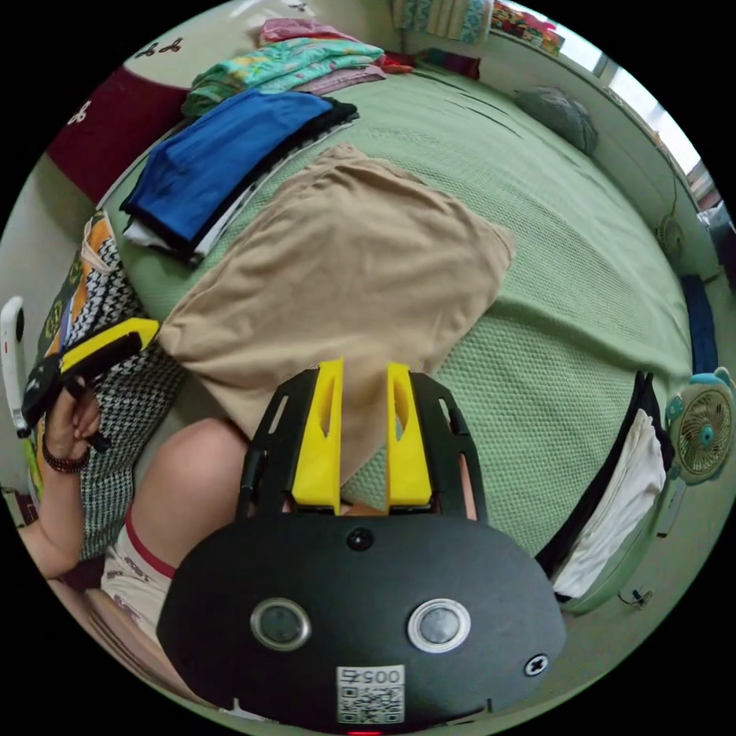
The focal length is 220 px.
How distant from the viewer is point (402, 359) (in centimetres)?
21.3

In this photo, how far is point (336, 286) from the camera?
22.0cm

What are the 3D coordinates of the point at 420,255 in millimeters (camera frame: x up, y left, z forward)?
(125, -58, 222)

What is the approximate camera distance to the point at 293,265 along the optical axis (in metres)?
0.221

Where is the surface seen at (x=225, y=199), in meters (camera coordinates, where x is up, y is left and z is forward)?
(0.227, 0.191, 0.207)

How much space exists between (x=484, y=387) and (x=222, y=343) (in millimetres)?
296

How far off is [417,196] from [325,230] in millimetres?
129

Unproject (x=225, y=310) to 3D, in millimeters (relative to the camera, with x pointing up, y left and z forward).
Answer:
(68, 168, 223)

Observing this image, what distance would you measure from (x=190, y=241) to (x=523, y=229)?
1.535ft

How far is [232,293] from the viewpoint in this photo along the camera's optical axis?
219 millimetres

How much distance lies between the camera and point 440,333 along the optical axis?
0.723ft

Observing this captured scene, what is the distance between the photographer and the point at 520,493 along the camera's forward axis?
19.9cm

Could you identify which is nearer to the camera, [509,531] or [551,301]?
[509,531]

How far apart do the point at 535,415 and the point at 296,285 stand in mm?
311

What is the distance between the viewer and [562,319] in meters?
0.205

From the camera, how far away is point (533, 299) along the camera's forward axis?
215mm

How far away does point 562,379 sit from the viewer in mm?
214

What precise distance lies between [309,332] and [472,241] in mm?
216

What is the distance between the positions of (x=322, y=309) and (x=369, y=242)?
0.092 m
